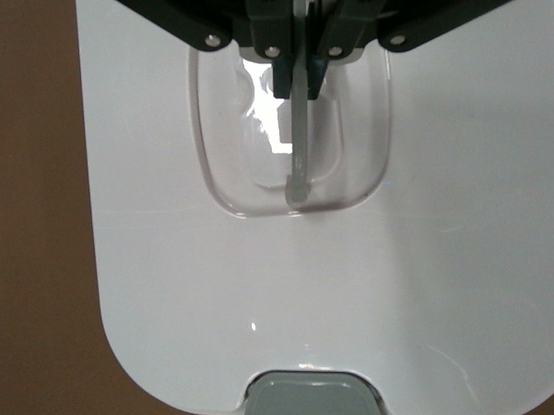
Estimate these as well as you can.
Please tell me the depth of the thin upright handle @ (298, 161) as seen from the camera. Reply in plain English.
The thin upright handle @ (298, 161) has a depth from the camera of 0.15 m.

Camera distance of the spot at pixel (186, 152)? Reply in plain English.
In camera coordinates, the spot at pixel (186, 152) has a depth of 0.18 m.

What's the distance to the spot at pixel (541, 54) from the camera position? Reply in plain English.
The spot at pixel (541, 54) sits 0.14 m from the camera.

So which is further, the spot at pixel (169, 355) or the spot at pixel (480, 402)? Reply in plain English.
Of the pair the spot at pixel (169, 355) and the spot at pixel (480, 402), the one farther out is the spot at pixel (169, 355).

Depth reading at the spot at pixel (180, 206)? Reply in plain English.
Along the camera's viewing axis, the spot at pixel (180, 206) is 0.18 m out.

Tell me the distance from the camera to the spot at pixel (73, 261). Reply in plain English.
Looking through the camera, the spot at pixel (73, 261) is about 0.39 m away.

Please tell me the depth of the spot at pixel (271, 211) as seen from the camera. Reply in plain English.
The picture puts the spot at pixel (271, 211) at a depth of 0.17 m.

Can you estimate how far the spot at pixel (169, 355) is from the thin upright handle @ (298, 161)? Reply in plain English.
A string stretched from the thin upright handle @ (298, 161) to the spot at pixel (169, 355) would measure 0.11 m.

